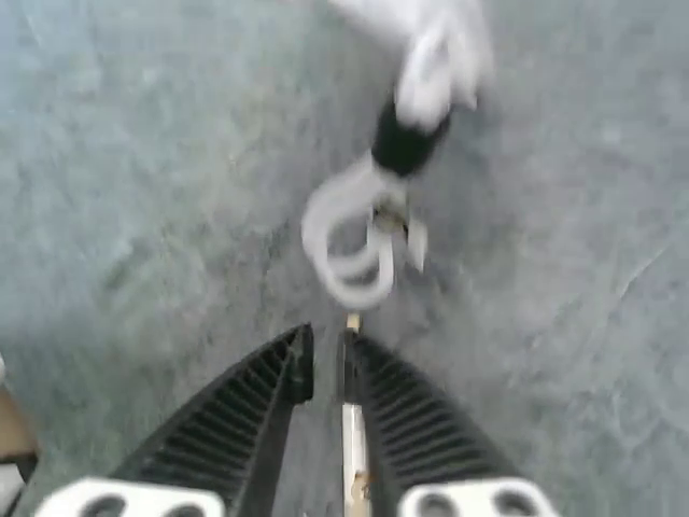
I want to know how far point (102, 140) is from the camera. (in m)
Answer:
0.244 meters.
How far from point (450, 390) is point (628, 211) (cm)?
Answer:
I'd say 13.8 centimeters.
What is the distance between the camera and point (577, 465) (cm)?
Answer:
That's 21.5 centimeters.
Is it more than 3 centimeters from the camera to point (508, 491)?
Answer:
Yes
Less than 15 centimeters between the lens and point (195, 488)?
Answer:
Yes
